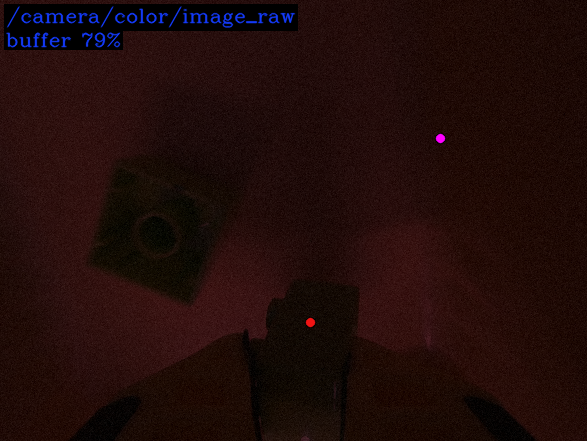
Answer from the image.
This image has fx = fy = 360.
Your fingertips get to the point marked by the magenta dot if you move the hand four centimetres right, five centimetres up and four centimetres forward.
